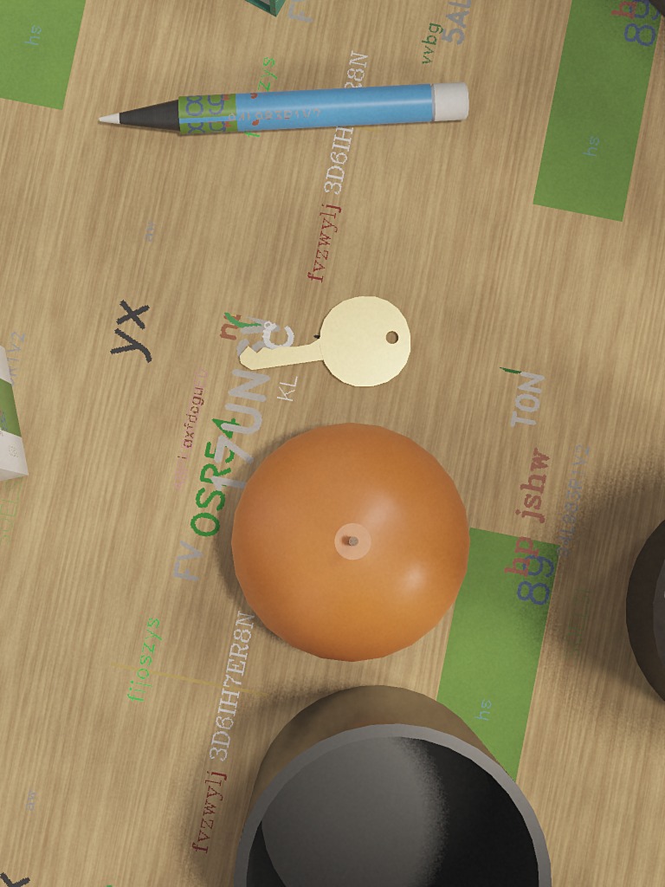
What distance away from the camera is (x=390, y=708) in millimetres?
415

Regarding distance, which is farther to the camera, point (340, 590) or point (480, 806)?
point (480, 806)

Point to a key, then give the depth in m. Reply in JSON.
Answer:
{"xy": [348, 344], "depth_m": 0.486}

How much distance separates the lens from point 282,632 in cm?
44.1

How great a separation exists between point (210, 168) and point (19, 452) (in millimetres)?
105

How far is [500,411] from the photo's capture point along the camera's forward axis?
0.49 metres

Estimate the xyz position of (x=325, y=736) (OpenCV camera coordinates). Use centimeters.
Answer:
(-0.2, 7.0, 38.4)

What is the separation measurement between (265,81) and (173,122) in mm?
33

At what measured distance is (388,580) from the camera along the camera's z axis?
0.42 meters

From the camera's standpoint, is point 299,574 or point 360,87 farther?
point 360,87

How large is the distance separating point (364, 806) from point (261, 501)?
10.5 centimetres

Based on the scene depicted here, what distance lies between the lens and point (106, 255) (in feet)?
1.61

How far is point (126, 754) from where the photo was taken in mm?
481

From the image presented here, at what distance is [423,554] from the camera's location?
42.8cm

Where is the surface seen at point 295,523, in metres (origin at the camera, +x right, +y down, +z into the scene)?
(-0.010, 0.021, 0.426)

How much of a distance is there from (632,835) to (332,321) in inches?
7.07

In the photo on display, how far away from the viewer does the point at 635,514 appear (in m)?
0.49
